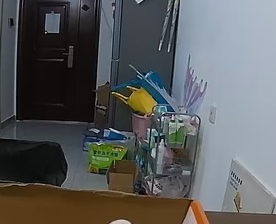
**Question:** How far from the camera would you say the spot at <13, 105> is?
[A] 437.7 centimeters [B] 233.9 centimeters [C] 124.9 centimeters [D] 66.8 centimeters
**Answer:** [A]

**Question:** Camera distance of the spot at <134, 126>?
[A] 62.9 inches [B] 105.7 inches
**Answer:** [B]

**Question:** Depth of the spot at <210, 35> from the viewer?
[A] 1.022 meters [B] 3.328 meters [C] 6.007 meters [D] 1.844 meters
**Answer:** [D]

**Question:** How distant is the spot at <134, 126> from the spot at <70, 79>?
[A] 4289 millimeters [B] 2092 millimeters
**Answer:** [B]

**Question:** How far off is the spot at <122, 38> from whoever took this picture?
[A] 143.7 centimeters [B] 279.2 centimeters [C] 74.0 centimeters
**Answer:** [B]

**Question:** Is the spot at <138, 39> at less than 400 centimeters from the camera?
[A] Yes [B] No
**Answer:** [A]

